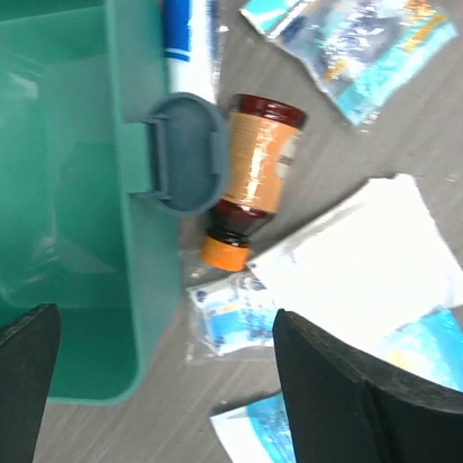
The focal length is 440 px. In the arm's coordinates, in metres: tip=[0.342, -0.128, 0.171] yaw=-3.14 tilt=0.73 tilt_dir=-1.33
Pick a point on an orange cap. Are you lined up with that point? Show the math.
Orange cap: at (229, 257)
Where the gripper would land, going straight down: (208, 257)
Offset right in the picture ≈ 0.013 m
Offset up in the picture ≈ 0.000 m
Picture right, in the arm's axes = (cos(yaw), sin(yaw)) = (cos(-3.14), sin(-3.14)) = (-1.000, -0.002)
Picture up, in the arm's axes = (-sin(yaw), cos(yaw)) = (0.002, -1.000)
Move = offset right × picture right + offset up × picture up = 0.013 × (-1.000, -0.002) + 0.000 × (0.002, -1.000) = (-0.013, 0.000) m
Target = tip + move = (0.342, -0.128) + (-0.013, 0.000) = (0.329, -0.128) m
Distance to move = √((-0.013)² + 0.000²) = 0.013 m
Lined up (within 0.02 m)? 0.013 < 0.02, so yes
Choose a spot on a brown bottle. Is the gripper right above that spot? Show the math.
Brown bottle: at (264, 130)
Where the gripper would land, going straight down: (208, 257)
Offset right in the picture ≈ 0.030 m
Offset up in the picture ≈ 0.073 m
Picture right, in the arm's axes = (cos(yaw), sin(yaw)) = (cos(-3.14), sin(-3.14)) = (-1.000, -0.002)
Picture up, in the arm's axes = (-sin(yaw), cos(yaw)) = (0.002, -1.000)
Move = offset right × picture right + offset up × picture up = 0.030 × (-1.000, -0.002) + 0.073 × (0.002, -1.000) = (-0.030, -0.073) m
Target = tip + move = (0.342, -0.128) + (-0.030, -0.073) = (0.312, -0.201) m
Distance to move = √((-0.030)² + (-0.073)²) = 0.079 m
Lined up (within 0.02 m)? 0.079 ≥ 0.02, so no
